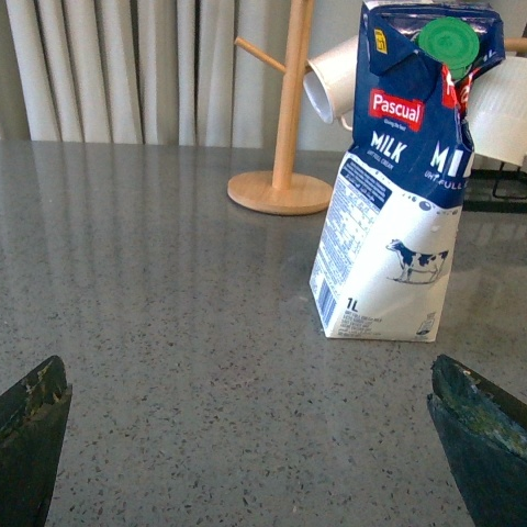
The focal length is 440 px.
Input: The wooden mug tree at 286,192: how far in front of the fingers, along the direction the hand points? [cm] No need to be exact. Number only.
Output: 41
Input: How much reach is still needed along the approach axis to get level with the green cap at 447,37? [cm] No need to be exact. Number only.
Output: 17
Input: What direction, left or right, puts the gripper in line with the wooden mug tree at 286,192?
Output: right
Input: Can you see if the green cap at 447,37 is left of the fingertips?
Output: no
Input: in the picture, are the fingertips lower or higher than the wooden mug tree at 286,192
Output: lower
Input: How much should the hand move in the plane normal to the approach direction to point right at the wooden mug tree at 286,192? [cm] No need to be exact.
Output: 9 right and 11 down
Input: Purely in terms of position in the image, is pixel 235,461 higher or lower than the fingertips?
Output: lower
